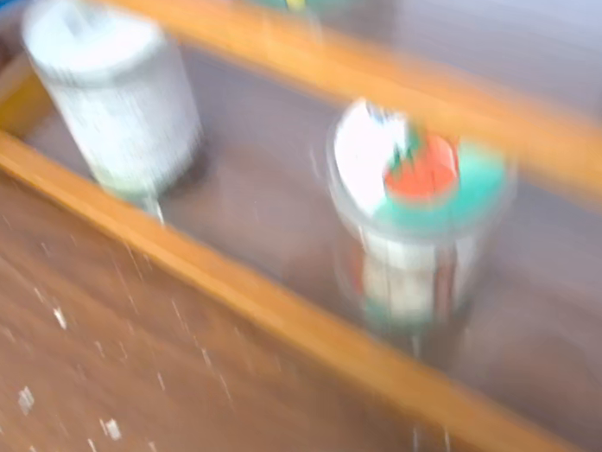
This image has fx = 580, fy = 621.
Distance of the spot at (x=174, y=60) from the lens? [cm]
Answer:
It's roughly 33.5 centimeters from the lens.
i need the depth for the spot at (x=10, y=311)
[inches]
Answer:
I'd say 13.9 inches.
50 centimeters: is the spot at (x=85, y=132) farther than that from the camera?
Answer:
nope
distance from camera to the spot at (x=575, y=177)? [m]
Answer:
Its depth is about 0.198 meters.
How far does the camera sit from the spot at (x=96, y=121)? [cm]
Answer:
33.1 centimeters.
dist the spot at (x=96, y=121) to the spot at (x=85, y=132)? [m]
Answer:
roughly 0.016 meters
